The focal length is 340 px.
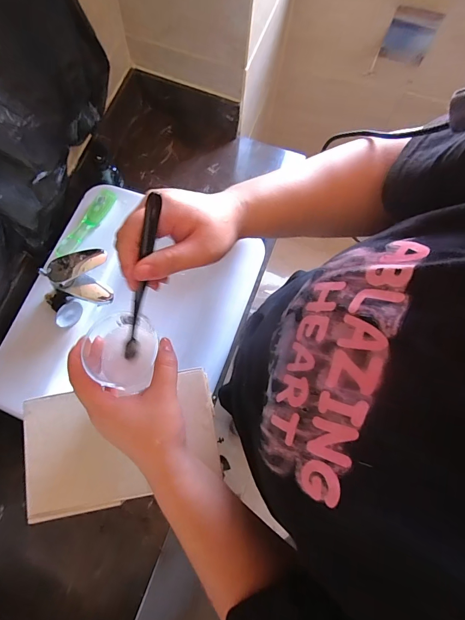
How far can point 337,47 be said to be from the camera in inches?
44.16

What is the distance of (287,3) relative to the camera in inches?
41.43

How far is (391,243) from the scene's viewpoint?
255 millimetres

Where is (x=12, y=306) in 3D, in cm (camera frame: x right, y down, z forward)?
(-47.9, -0.6, 68.9)

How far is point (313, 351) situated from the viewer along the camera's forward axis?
0.819 feet

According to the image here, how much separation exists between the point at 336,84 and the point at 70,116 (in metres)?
0.92

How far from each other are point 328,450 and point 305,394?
0.130ft

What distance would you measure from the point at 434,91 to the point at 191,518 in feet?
4.62

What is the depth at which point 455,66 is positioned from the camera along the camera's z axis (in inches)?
43.80

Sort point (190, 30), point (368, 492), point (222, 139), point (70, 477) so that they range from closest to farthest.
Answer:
point (368, 492)
point (70, 477)
point (190, 30)
point (222, 139)

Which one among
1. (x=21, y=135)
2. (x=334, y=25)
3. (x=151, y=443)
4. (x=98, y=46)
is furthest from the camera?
(x=334, y=25)

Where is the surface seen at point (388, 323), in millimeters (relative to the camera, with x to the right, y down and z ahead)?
(92, 10, 215)

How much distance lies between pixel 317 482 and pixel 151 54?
99.9 cm

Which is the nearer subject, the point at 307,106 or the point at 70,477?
the point at 70,477

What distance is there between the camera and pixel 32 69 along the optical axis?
545mm

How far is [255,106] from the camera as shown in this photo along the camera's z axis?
4.234 ft

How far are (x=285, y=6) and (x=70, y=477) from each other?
1.33 m

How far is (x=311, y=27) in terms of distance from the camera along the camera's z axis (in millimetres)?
1092

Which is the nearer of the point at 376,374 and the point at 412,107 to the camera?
the point at 376,374

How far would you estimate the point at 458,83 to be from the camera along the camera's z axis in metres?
1.14

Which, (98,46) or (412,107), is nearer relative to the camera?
(98,46)

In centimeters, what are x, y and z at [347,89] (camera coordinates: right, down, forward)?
(37.5, -73.3, 122.5)

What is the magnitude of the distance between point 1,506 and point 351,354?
792mm
